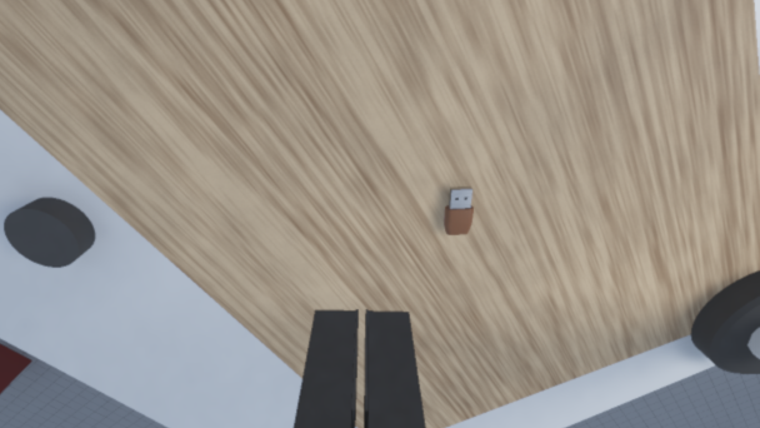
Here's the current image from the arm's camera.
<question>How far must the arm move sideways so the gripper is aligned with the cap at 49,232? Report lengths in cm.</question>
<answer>left: 17.8 cm</answer>
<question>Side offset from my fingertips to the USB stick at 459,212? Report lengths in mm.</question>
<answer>right: 55 mm</answer>
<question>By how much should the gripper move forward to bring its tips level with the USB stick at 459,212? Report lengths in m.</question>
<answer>0.114 m</answer>
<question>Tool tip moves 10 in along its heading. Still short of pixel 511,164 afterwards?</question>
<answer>nope</answer>
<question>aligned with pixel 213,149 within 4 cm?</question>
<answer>nope</answer>
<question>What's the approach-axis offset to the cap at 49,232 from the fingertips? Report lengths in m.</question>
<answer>0.098 m</answer>
